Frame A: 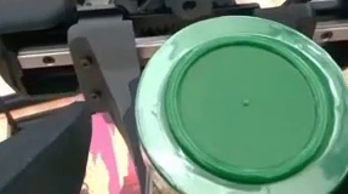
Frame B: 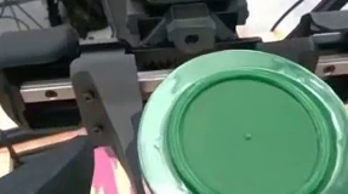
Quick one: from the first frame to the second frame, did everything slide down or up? down
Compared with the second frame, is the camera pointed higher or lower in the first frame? lower
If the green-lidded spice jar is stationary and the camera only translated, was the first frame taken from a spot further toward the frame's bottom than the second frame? yes
